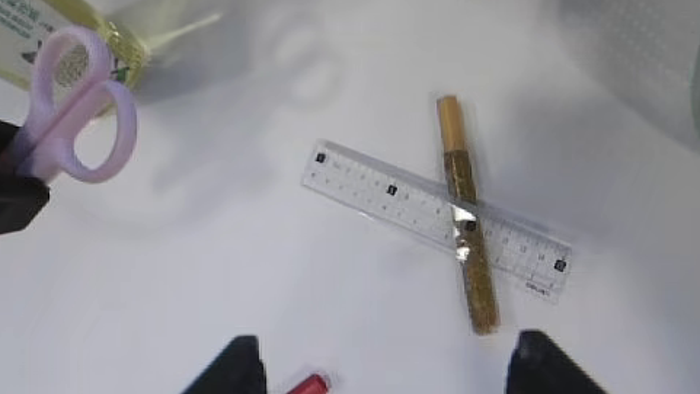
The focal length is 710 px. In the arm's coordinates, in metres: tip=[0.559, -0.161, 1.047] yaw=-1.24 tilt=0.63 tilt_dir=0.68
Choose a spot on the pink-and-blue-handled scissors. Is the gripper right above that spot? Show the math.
Pink-and-blue-handled scissors: at (41, 151)
Where the gripper would land: (492, 328)
Gap right in the image ≈ -0.147 m
Gap up in the image ≈ 0.065 m
Image right, in the arm's axes = (cos(yaw), sin(yaw)) = (cos(-1.24), sin(-1.24)) = (0.325, -0.946)
Image up, in the arm's axes = (-sin(yaw), cos(yaw)) = (0.946, 0.325)
Move = gap right × image right + gap up × image up = -0.147 × (0.325, -0.946) + 0.065 × (0.946, 0.325) = (0.014, 0.160) m
Target = tip + move = (0.559, -0.161) + (0.014, 0.160) = (0.573, -0.001) m
Length of the move = √(0.014² + 0.160²) = 0.161 m
Lined up (within 0.02 m)? 0.161 ≥ 0.02, so no
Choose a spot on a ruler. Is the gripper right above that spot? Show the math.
Ruler: at (387, 194)
Where the gripper would land: (492, 328)
Gap right in the image ≈ -0.056 m
Gap up in the image ≈ 0.073 m
Image right, in the arm's axes = (cos(yaw), sin(yaw)) = (cos(-1.24), sin(-1.24)) = (0.325, -0.946)
Image up, in the arm's axes = (-sin(yaw), cos(yaw)) = (0.946, 0.325)
Move = gap right × image right + gap up × image up = -0.056 × (0.325, -0.946) + 0.073 × (0.946, 0.325) = (0.051, 0.077) m
Target = tip + move = (0.559, -0.161) + (0.051, 0.077) = (0.610, -0.084) m
Length of the move = √(0.051² + 0.077²) = 0.092 m
Lined up (within 0.02 m)? 0.092 ≥ 0.02, so no
